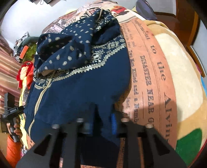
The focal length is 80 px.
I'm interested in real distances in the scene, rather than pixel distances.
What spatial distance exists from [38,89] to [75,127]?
22.1cm

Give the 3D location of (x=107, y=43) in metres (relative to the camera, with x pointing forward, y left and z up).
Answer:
(0.184, -0.016, 0.107)

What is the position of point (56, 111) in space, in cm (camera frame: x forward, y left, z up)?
(12.7, 8.3, -4.8)

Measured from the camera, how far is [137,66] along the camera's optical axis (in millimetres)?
136

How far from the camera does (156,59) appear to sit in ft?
0.382

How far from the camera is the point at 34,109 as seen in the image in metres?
0.155

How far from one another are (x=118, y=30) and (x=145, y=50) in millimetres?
96

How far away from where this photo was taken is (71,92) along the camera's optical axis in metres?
0.135

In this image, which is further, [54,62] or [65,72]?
[65,72]

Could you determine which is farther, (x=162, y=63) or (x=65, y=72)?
(x=65, y=72)

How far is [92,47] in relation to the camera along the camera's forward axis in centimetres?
18.9

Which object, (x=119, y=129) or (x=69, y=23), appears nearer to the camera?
(x=119, y=129)

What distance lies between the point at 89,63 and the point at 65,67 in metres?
0.052

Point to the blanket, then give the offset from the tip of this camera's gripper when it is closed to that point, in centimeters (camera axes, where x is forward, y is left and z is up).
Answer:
[152,77], offset (-1.6, -8.6, 4.9)

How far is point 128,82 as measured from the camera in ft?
0.407

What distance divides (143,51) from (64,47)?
0.172 meters

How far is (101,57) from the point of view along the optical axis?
0.522 ft

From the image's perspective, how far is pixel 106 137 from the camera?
0.304ft
